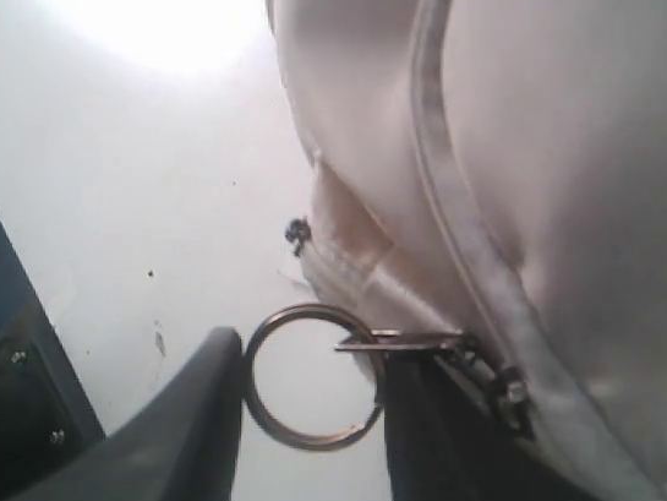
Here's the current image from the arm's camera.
What's the distance to point [96, 85] from the camera position (metres)? Format: JSON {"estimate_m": 0.503}
In the actual world, point [60, 59] is how far from point [32, 104] (metres)? Format: JSON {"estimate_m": 0.049}
Estimate depth: point [285, 147]. (in metres) Format: JSON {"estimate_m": 0.380}
Tell me: point [32, 104] or point [71, 399], which is nearer the camera? Format: JSON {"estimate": "point [71, 399]"}
Let me know the depth of point [80, 260]. (in metres) Format: JSON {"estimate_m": 0.459}
What's the depth to point [60, 59] (metres)? Format: JSON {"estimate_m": 0.541}
Has point [251, 43] got more than 0.6m of space between it and the camera? Format: JSON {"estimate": false}
